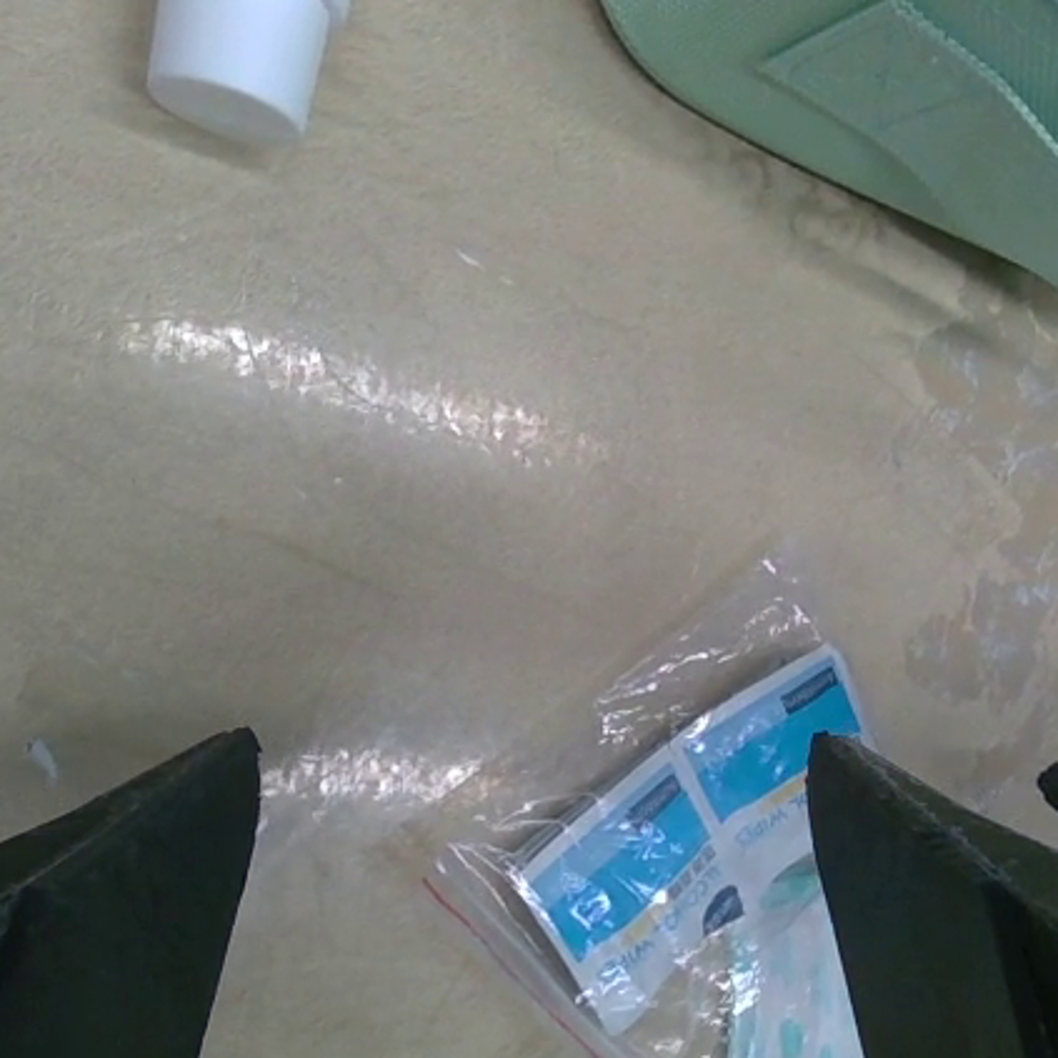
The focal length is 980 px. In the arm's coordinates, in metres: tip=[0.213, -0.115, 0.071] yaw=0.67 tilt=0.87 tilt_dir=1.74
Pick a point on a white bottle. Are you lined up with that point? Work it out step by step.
White bottle: at (236, 46)
Where the gripper would land if lowered vertically: (393, 683)
Error right in the image ≈ -0.035 m
Error up in the image ≈ 0.108 m
Image right, in the arm's axes = (cos(yaw), sin(yaw)) = (cos(0.67), sin(0.67)) = (0.784, 0.621)
Image up, in the arm's axes = (-sin(yaw), cos(yaw)) = (-0.621, 0.784)
Move = error right × image right + error up × image up = -0.035 × (0.784, 0.621) + 0.108 × (-0.621, 0.784) = (-0.095, 0.063) m
Target = tip + move = (0.213, -0.115) + (-0.095, 0.063) = (0.118, -0.052) m
Distance to move = √((-0.095)² + 0.063²) = 0.114 m
Lined up (within 0.02 m)? 0.114 ≥ 0.02, so no
